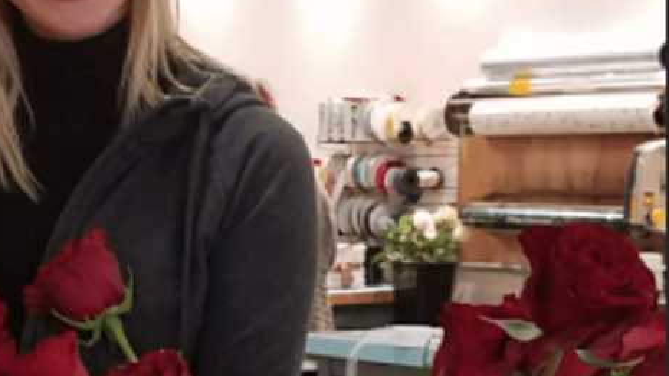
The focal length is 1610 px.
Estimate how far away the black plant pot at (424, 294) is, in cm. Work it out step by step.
Edge pixels: (392, 284), (454, 284)
True size ≈ 22.0 cm
Apparent size = 454 - 392 = 62 px
Distance = focal length · true size / apparent size = 1610 · 22.0 / 62 = 571.3 cm
